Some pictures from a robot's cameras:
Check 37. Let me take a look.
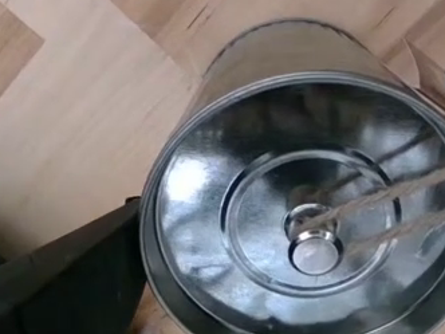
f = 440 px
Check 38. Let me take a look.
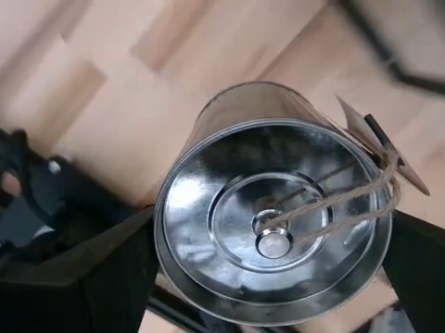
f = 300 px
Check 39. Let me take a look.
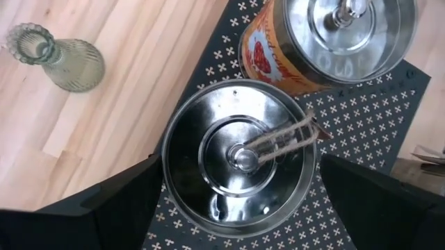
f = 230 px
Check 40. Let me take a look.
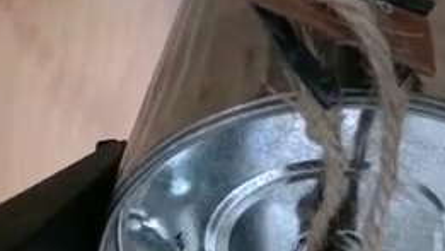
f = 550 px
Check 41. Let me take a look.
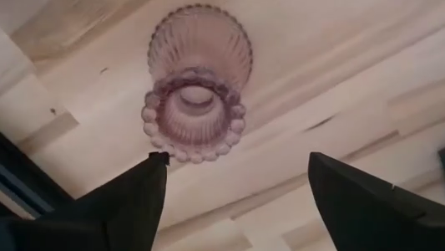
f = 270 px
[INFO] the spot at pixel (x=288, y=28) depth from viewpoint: 17 centimetres.
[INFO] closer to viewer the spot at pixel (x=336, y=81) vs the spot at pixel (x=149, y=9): The spot at pixel (x=149, y=9).
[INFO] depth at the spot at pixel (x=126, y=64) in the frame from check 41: 18 centimetres.
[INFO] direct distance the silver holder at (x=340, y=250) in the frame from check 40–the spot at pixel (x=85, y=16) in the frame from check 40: 11 centimetres.
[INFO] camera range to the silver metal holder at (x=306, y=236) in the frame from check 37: 10 centimetres.
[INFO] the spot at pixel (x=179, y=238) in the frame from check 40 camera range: 9 centimetres.
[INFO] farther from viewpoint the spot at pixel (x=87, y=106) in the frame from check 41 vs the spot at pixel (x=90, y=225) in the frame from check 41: The spot at pixel (x=87, y=106) in the frame from check 41.
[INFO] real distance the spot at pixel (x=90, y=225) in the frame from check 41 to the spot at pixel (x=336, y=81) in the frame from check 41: 18 centimetres.
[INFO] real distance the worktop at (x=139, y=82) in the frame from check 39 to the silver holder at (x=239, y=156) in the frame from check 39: 25 centimetres.
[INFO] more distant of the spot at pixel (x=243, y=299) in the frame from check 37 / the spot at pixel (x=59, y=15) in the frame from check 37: The spot at pixel (x=59, y=15) in the frame from check 37.
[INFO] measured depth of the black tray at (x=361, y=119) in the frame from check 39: 22 centimetres.
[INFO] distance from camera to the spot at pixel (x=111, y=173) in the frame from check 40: 9 centimetres.
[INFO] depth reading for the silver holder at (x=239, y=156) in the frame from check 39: 11 centimetres.
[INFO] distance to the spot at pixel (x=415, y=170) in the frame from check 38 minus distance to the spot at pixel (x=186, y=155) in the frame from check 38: 22 centimetres.
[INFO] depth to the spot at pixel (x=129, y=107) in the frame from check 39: 31 centimetres.
